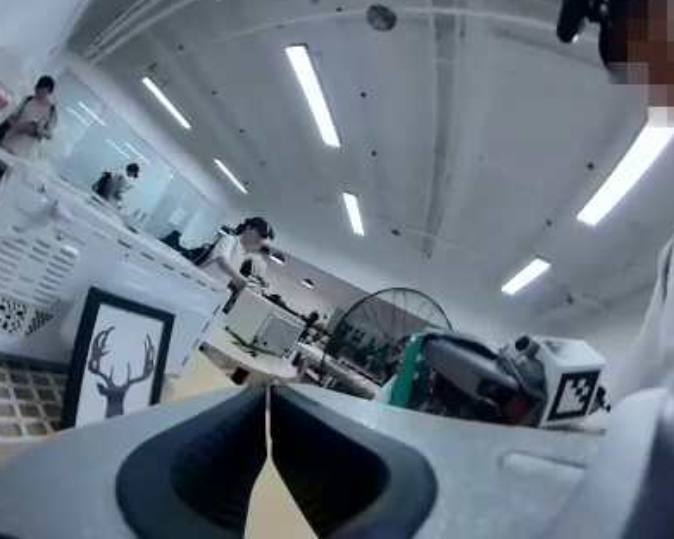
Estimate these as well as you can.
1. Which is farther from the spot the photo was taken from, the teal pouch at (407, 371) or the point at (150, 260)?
the point at (150, 260)
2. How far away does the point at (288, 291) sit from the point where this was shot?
18.6 feet
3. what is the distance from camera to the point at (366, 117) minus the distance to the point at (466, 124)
2.4 feet
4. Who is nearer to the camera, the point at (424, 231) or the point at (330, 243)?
the point at (424, 231)
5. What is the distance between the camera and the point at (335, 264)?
18.3 feet
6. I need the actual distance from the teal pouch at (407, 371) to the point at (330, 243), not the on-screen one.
18.1 feet
